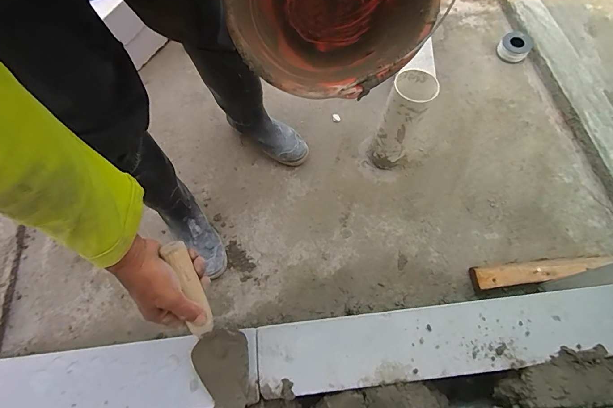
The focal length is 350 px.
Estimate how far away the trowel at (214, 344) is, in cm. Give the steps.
Endpoints: (182, 241), (232, 407)
Physical span ≈ 23.3 cm
Apparent span = √((232 - 182)² + (407 - 241)²) = 173 px
Depth = focal length · physical span / apparent span = 350 · 23.3 / 173 = 47.1 cm
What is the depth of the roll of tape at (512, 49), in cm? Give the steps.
Endpoints: (496, 47), (532, 47)
Physical span ≈ 11.1 cm
Apparent span = 532 - 496 = 36 px
Depth = focal length · physical span / apparent span = 350 · 11.1 / 36 = 107.9 cm
